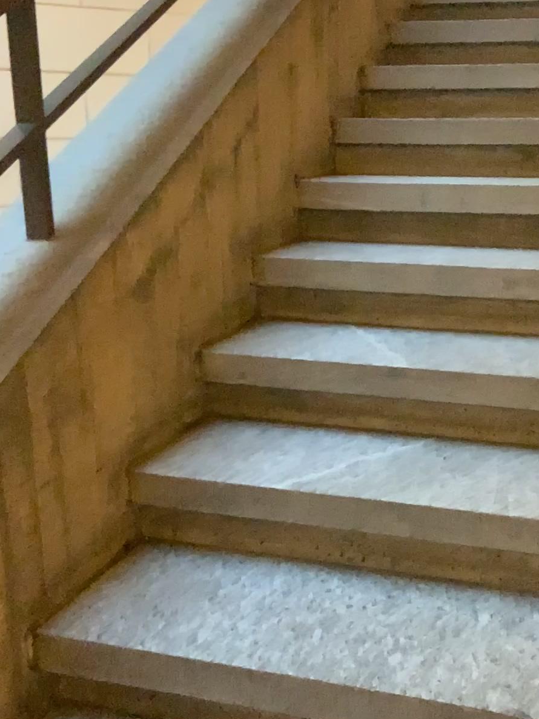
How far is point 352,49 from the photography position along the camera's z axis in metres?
2.96

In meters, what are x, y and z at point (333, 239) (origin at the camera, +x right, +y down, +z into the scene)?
(0.16, -0.30, 2.46)

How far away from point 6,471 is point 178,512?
0.42m

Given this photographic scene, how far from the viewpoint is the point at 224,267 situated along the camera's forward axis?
216 centimetres

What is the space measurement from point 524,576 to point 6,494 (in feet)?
2.71

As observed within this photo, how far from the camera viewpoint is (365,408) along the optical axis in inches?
76.4

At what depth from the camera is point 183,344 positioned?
78.1 inches

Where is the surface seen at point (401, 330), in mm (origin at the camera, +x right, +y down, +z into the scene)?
(290, -62, 2122)

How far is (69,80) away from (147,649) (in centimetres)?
98

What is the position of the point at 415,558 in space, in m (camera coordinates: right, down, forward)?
(0.25, 0.34, 1.62)

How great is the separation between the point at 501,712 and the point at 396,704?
0.14 meters

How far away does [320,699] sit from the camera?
1.36 m

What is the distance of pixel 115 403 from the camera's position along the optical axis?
1.74 metres

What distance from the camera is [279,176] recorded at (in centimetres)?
247

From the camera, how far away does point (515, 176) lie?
99.9 inches

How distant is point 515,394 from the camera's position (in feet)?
5.98
